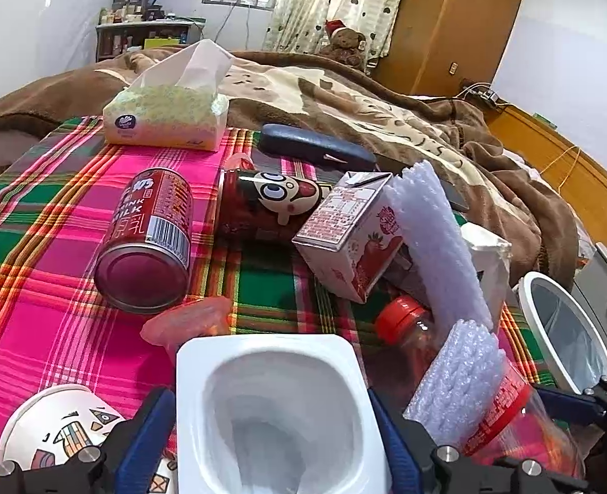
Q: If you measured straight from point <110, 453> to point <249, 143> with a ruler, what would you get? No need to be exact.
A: 0.38 m.
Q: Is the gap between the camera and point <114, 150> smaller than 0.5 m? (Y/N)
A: Y.
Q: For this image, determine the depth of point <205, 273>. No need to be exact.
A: 0.20 m.
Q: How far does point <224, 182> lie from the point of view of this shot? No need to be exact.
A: 0.20 m.
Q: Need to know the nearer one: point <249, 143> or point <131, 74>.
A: Point <249, 143>.
